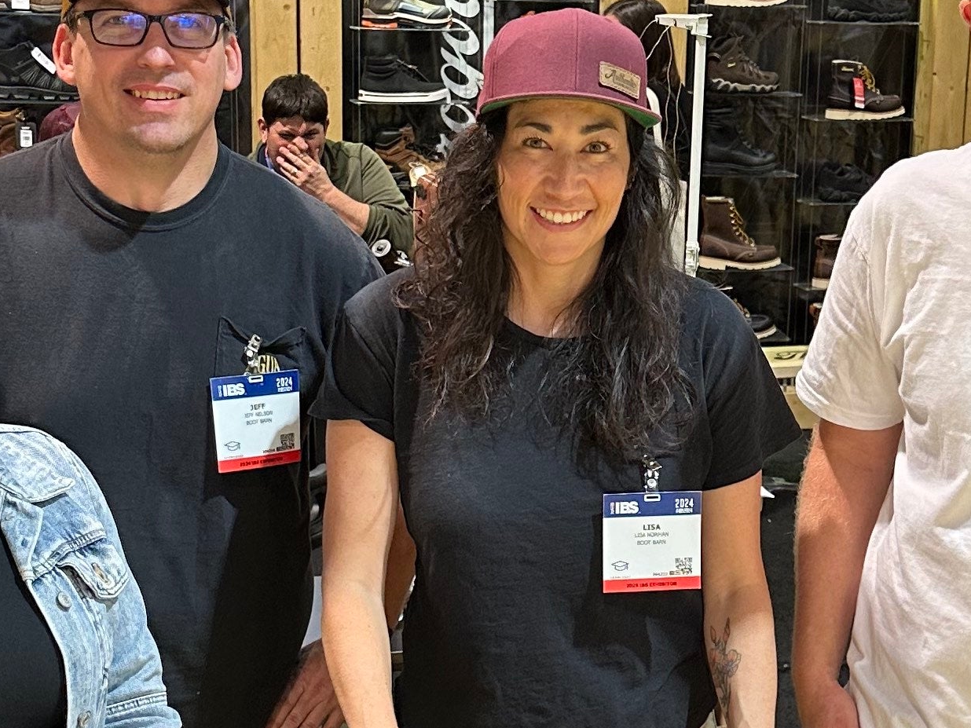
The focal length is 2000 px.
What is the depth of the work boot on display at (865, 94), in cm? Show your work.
Endpoints: (824, 109), (906, 109)
Physical span ≈ 31.6 cm
Span in pixels = 906 - 824 = 82 px
Depth = focal length × physical span / span in pixels = 2000 × 31.6 / 82 = 770.7 cm
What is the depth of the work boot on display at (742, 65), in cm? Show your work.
Endpoints: (707, 77), (778, 77)
Physical span ≈ 27.0 cm
Span in pixels = 778 - 707 = 71 px
Depth = focal length × physical span / span in pixels = 2000 × 27.0 / 71 = 760.6 cm
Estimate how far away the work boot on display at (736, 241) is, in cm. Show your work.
Endpoints: (699, 257), (780, 257)
Physical span ≈ 30.5 cm
Span in pixels = 780 - 699 = 81 px
Depth = focal length × physical span / span in pixels = 2000 × 30.5 / 81 = 753.1 cm
